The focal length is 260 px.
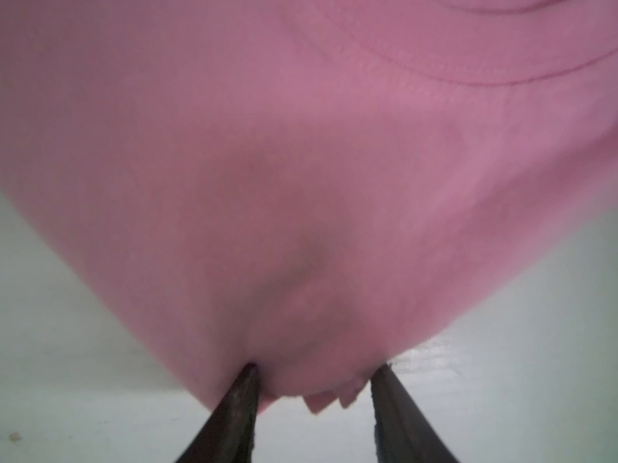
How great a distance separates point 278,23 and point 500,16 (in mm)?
65

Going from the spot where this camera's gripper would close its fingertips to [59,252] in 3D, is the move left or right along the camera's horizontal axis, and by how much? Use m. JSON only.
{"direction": "left", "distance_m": 0.082}

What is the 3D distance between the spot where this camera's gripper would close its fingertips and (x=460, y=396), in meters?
0.055

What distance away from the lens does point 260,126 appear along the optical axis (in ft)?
0.267

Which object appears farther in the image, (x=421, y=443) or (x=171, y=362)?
(x=171, y=362)

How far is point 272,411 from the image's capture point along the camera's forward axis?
9.7 cm

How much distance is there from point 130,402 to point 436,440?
0.100 m

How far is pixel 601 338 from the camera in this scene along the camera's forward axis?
0.094 metres

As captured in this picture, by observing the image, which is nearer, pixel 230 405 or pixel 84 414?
pixel 230 405

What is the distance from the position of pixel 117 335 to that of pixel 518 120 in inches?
5.74

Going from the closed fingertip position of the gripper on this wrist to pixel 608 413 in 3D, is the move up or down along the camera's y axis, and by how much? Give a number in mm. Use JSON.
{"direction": "down", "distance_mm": 20}

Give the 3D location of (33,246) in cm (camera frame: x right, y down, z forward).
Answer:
(-8.6, 0.4, 8.5)

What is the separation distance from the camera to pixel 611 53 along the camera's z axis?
73mm

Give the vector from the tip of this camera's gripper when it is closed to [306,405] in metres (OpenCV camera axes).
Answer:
(-0.005, 0.009, -0.001)

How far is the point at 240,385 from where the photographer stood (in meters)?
0.082

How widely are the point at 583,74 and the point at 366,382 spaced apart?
4.54 inches

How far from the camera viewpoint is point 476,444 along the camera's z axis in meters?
0.103

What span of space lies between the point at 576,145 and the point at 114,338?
0.532 ft

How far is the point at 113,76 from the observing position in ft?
0.264

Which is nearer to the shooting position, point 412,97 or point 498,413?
point 412,97

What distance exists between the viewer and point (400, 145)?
81 mm

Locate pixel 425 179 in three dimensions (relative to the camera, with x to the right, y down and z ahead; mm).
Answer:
(37, -16, 81)

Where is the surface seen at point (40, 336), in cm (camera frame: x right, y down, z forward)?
(-8.9, 3.3, 9.0)

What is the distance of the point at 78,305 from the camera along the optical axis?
0.088 metres
